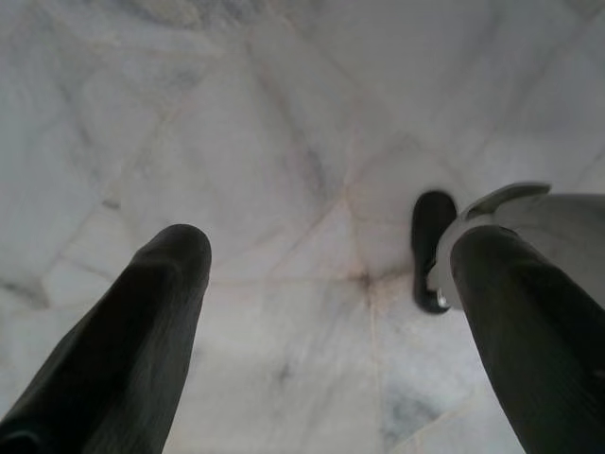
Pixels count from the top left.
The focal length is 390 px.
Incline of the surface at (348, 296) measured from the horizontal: 0°
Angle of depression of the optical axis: 82°
